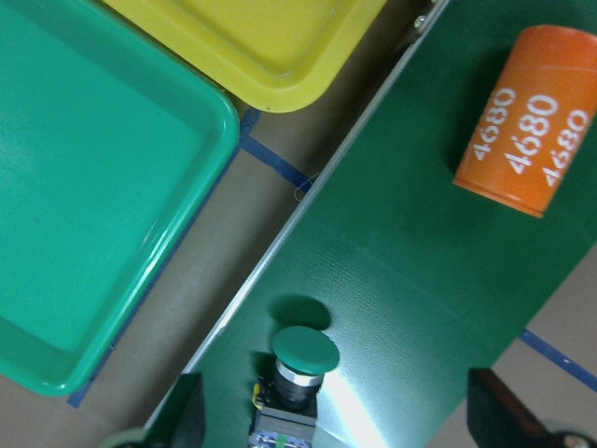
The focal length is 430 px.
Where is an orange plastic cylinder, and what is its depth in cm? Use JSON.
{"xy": [535, 120], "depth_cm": 19.7}
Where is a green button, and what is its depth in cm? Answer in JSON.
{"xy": [301, 347], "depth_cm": 25.2}
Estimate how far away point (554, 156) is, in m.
0.198
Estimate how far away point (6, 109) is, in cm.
28.7
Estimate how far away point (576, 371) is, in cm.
34.6
